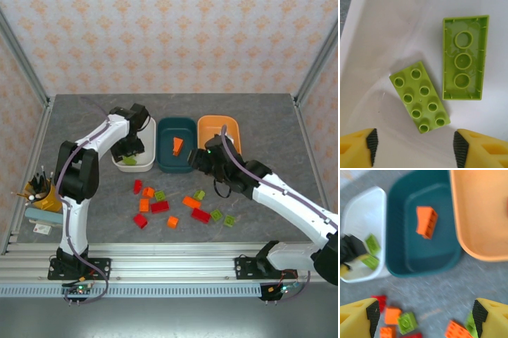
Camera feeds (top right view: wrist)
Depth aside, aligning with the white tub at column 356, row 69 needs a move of 6 cm to the left and 3 cm up.
